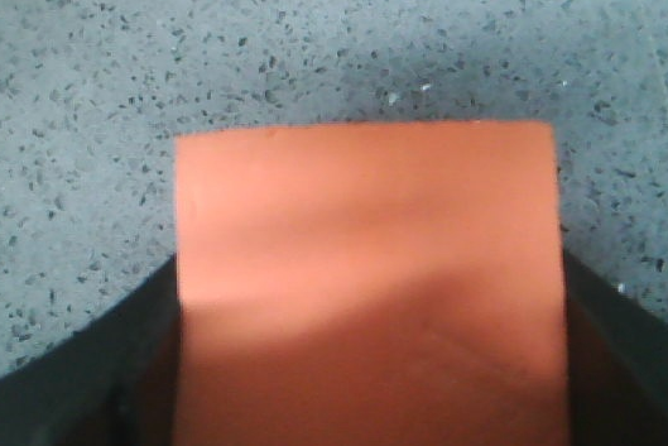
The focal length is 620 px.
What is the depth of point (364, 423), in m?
0.086
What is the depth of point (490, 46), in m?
0.167
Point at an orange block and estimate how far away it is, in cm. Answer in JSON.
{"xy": [373, 292], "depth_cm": 8.9}
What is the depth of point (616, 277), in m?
0.150
